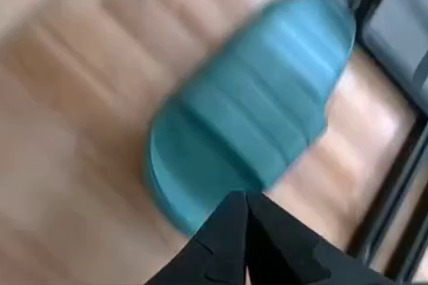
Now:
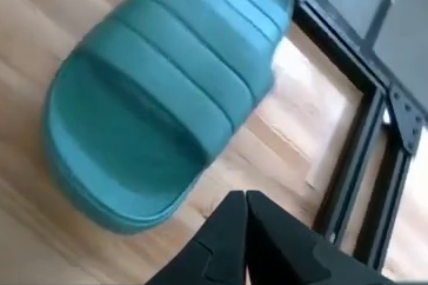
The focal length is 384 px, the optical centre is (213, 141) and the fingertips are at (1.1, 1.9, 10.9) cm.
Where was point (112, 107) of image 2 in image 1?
[196, 144]
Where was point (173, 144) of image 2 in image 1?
[240, 176]
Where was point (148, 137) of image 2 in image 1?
[222, 169]
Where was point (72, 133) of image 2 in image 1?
[165, 160]
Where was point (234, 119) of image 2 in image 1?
[289, 158]
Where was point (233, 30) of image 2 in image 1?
[296, 84]
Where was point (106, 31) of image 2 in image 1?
[197, 85]
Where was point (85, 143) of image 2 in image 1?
[175, 169]
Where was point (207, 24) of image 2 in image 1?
[278, 81]
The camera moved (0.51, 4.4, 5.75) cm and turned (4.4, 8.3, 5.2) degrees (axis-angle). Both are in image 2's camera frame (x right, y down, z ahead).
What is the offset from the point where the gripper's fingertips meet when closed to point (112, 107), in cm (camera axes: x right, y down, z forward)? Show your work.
Same point in image 1: (196, 144)
Lens distortion: small
With the camera's turn undone = (196, 144) rotated by (-4.4, -8.3, -5.2) degrees = (141, 178)
Shift in y = 178 - 107 = 71 px
Pixels from centre = 178 - 141 = 37 px
Depth = (focal length × move down - pixels from centre × move ahead) / shift = (384 × 4.4 - 37 × 5.75) / 71 = (1689.6 - 212.75) / 71 = 1476.85 / 71 = 20.8 cm
Right of the camera = (x - centre x) × depth / focal length = (112 - 213) × 20.8 / 384 = -5.5 cm
Down from the camera = (y - centre y) × depth / focal length = (107 - 141) × 20.8 / 384 = -1.8 cm
Offset = (right, down, depth) - fingertips = (-5.5, -1.8, 20.8) - (1.1, 1.9, 10.9) = (-6.6, -3.7, 9.9) cm
Between the fingers? no
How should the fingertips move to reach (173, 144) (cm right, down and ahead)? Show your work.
Same point in image 1: (240, 176)
Lens distortion: small
With the camera's turn undone = (240, 176) rotated by (-4.4, -8.3, -5.2) degrees = (189, 206)
Shift in y = 206 - 144 = 62 px
Pixels from centre = 206 - 141 = 65 px
Depth = (focal length × move down - pixels from centre × move ahead) / shift = (384 × 4.4 - 65 × 5.75) / 62 = (1689.6 - 373.75) / 62 = 1315.85 / 62 = 21.2 cm
Right of the camera = (x - centre x) × depth / focal length = (173 - 213) × 21.2 / 384 = -2.2 cm
Down from the camera = (y - centre y) × depth / focal length = (144 - 141) × 21.2 / 384 = 0.2 cm
Offset = (right, down, depth) - fingertips = (-2.2, 0.2, 21.2) - (1.1, 1.9, 10.9) = (-3.3, -1.7, 10.3) cm
Between the fingers? no
